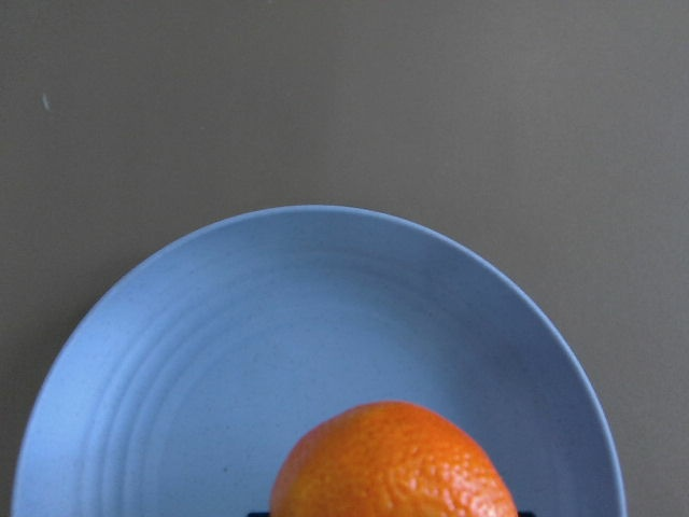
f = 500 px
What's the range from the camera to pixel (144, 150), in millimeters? Approximately 250 mm.
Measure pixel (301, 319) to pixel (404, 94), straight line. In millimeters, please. Around 121 mm, point to point.
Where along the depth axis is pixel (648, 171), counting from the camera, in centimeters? Looks like 22.9 cm.
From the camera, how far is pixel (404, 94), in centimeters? It's about 24.6 cm away.
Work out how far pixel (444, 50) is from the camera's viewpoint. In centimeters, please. Its depth is about 24.9 cm.
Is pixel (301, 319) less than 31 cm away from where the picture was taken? Yes
